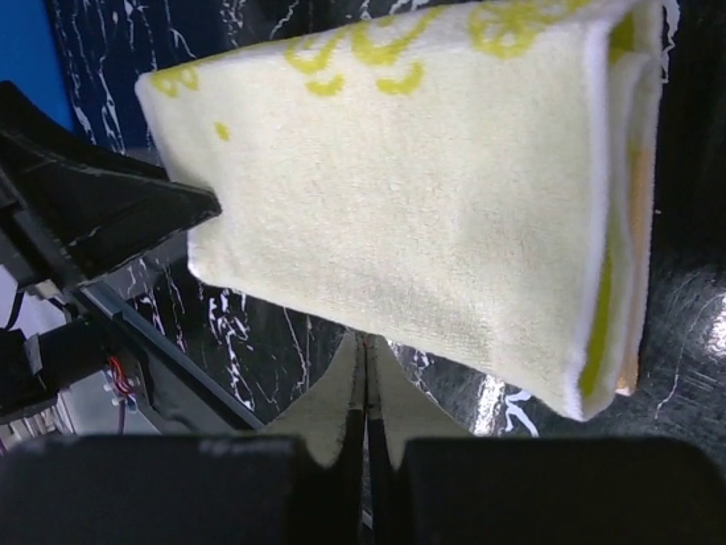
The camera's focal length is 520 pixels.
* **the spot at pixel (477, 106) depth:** 0.147 metres
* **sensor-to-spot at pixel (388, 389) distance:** 0.100 metres
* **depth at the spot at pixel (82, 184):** 0.253 metres
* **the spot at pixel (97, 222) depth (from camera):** 0.264 metres
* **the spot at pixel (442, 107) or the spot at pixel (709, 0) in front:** the spot at pixel (709, 0)
